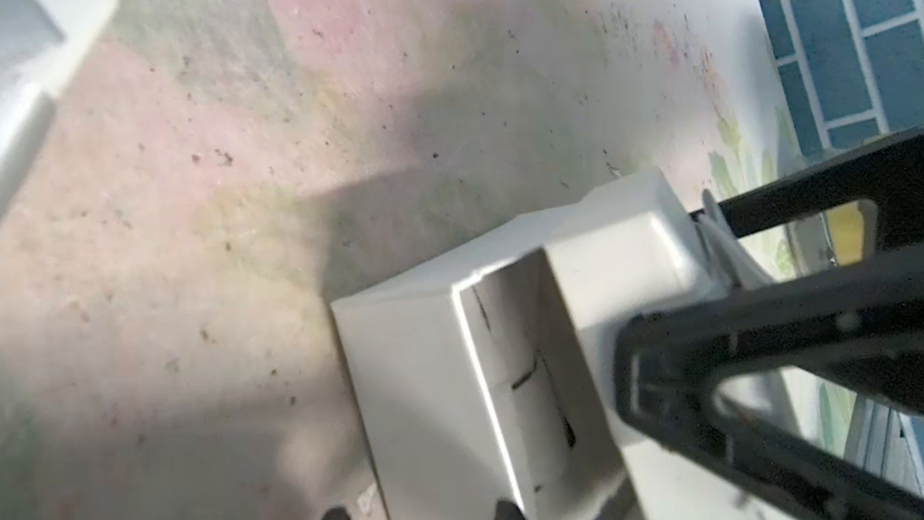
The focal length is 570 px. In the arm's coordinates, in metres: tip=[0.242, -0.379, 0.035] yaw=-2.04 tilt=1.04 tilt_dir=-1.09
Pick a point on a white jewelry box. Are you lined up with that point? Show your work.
White jewelry box: pixel (400, 437)
Where the gripper would land if it went straight down: (352, 497)
Error right in the picture ≈ 0.004 m
Error up in the picture ≈ 0.010 m
Picture right, in the arm's axes = (cos(yaw), sin(yaw)) = (cos(-2.04), sin(-2.04)) = (-0.452, -0.892)
Picture up, in the arm's axes = (-sin(yaw), cos(yaw)) = (0.892, -0.452)
Move = error right × picture right + error up × picture up = 0.004 × (-0.452, -0.892) + 0.010 × (0.892, -0.452) = (0.007, -0.008) m
Goal = tip + move = (0.242, -0.379) + (0.007, -0.008) = (0.249, -0.387) m
Distance to move = √(0.007² + (-0.008)²) = 0.011 m
Lined up (within 0.02 m)? 0.011 < 0.02, so yes
